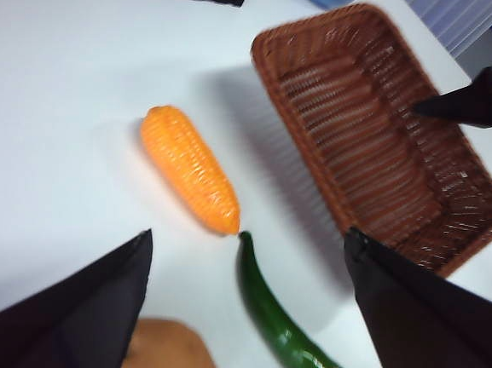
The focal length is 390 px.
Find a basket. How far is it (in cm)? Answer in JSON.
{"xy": [379, 146], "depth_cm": 46.8}
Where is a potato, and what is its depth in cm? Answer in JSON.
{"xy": [167, 347], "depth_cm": 23.0}
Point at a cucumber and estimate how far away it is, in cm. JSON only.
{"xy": [273, 308], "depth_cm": 31.7}
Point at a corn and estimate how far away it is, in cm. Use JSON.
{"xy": [191, 166], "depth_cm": 33.5}
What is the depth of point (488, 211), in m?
0.414
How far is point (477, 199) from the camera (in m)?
0.425
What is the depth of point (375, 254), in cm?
10.9
